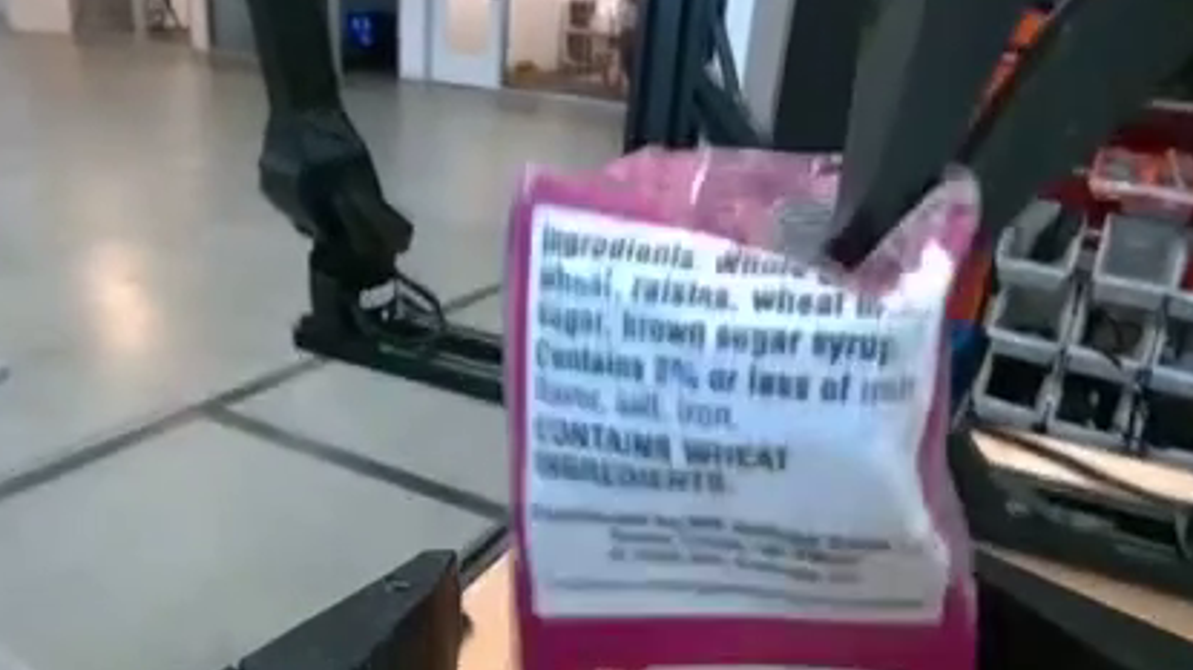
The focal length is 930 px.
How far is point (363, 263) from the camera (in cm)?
66.7
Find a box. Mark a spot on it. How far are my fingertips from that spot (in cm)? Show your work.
Where the fingertips would meet: at (695, 585), depth ≈ 10.9 cm
Box: at (743, 527), depth ≈ 7.5 cm
Forward = object depth − fingertip depth = 7.5 − 10.9 = -3.4 cm
Right of the fingertips ≈ 0.1 cm
Down from the fingertips ≈ -1.0 cm
Distance = √(forward² + right² + down²) = √((-3.4)² + 0.1² + (-1.0)²) = 3.5 cm
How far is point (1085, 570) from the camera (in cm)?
51.5
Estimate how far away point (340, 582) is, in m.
1.791
